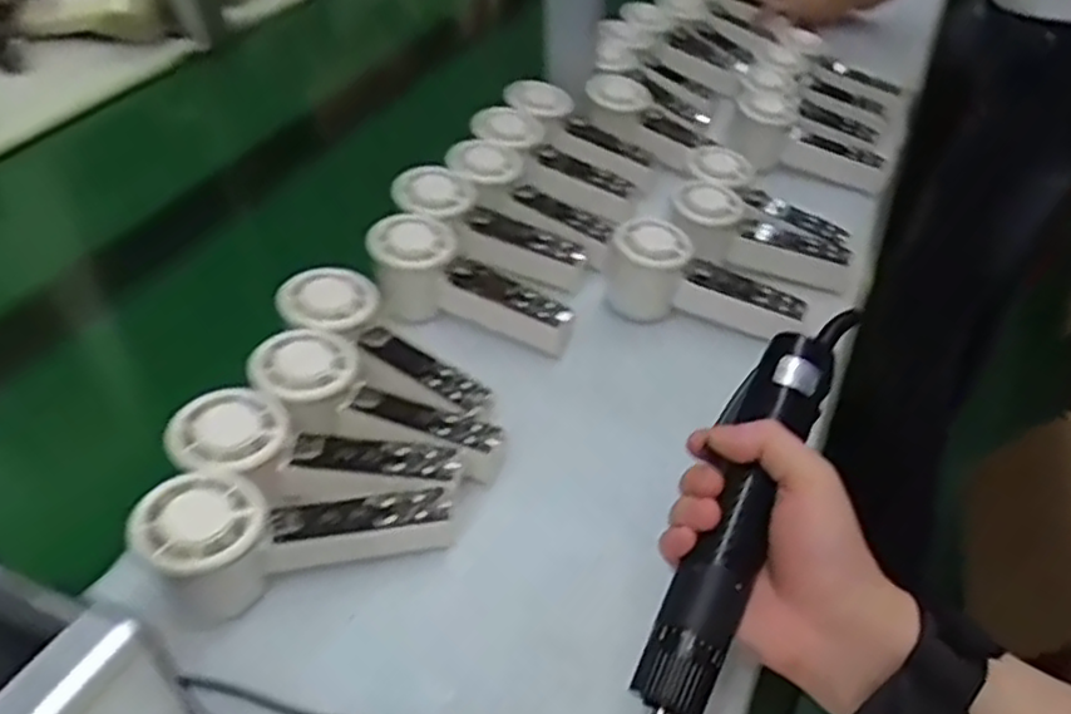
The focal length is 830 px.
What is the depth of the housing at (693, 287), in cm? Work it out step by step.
Edges: (605, 279), (807, 306)
Real size ≈ 15.1 cm
Apparent size = sqrt((807 - 605)^2 + (306 - 279)^2) = 204 px
Depth = focal length * real size / apparent size = 830 * 15.1 / 204 = 61.4 cm
